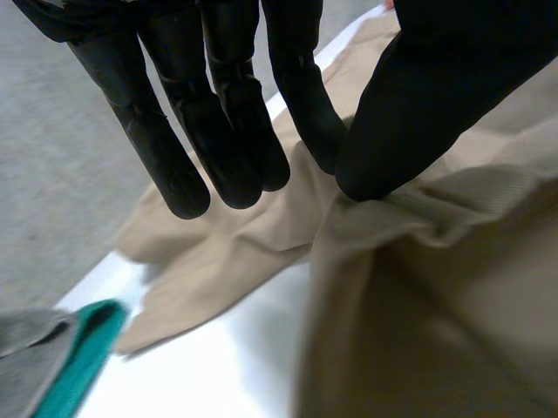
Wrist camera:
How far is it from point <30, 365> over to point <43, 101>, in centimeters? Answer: 43.2
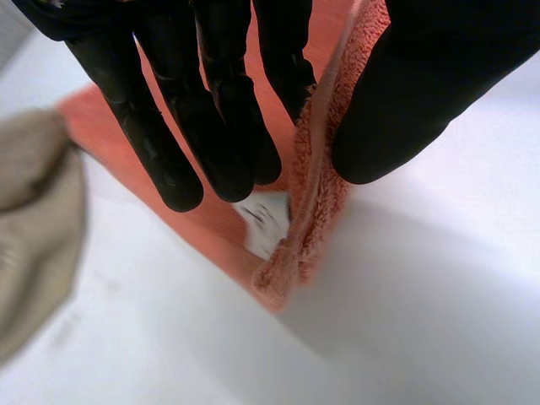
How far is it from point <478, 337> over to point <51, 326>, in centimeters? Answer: 27.2
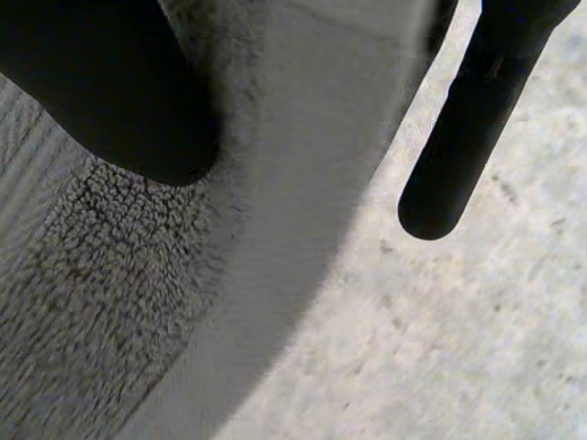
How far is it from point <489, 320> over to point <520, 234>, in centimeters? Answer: 11.1
